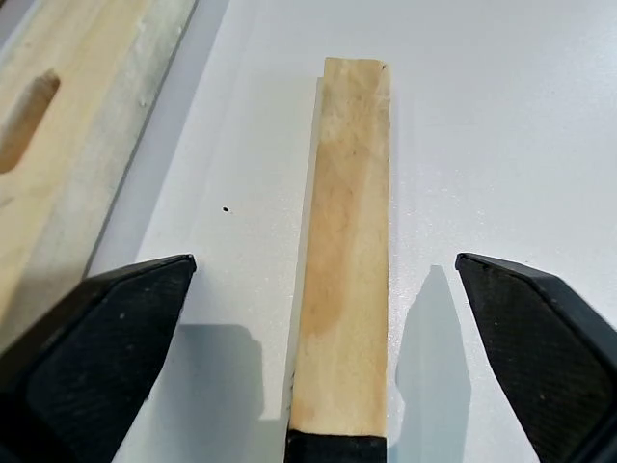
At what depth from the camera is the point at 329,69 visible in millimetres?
120

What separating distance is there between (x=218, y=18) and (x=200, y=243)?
12.1 cm

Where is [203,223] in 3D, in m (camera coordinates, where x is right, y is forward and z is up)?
(-0.047, 0.118, 0.009)

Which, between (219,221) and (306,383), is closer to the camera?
(306,383)

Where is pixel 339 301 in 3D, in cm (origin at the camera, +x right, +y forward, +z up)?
(0.6, 8.9, -1.7)

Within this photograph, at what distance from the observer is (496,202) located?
129 millimetres

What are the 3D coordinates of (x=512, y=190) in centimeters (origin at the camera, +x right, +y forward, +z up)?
(8.5, 13.1, 2.5)

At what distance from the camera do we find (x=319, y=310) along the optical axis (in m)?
0.088

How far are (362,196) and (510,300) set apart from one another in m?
0.053

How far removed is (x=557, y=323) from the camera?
60 millimetres

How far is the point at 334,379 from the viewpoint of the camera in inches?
3.18

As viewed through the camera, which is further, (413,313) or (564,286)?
(413,313)

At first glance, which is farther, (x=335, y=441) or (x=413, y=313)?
(x=413, y=313)

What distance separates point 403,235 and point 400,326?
3.6 cm

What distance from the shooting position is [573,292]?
66 millimetres

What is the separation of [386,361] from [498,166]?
0.349ft

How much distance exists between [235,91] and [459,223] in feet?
0.387

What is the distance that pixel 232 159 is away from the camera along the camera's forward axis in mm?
127

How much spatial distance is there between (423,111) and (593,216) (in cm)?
8.9

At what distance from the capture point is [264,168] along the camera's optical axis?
0.416ft

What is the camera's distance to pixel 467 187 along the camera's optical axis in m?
0.130
